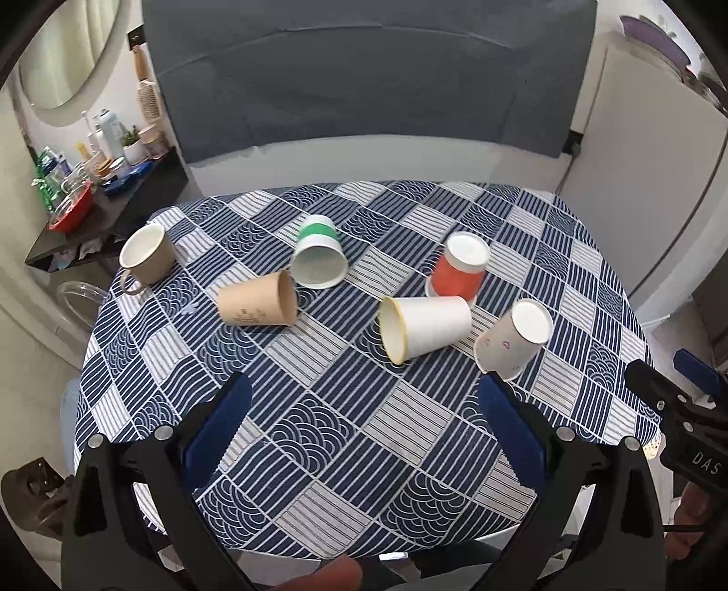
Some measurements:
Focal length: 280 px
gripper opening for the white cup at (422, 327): 60 mm
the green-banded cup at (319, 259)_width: 66 mm
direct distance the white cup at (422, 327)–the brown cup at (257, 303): 180 mm
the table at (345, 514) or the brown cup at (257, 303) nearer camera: The table
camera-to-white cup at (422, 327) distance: 273 mm
